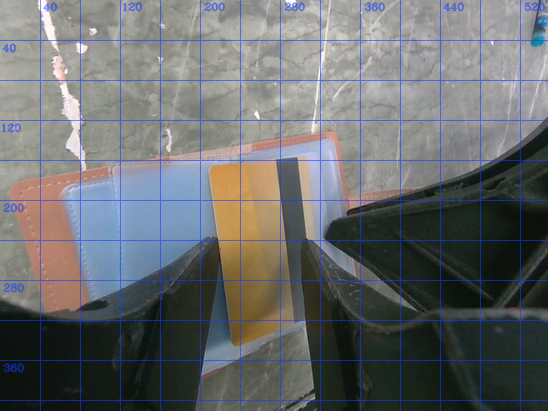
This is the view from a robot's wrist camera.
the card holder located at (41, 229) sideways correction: 9 centimeters to the left
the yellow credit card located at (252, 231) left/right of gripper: left
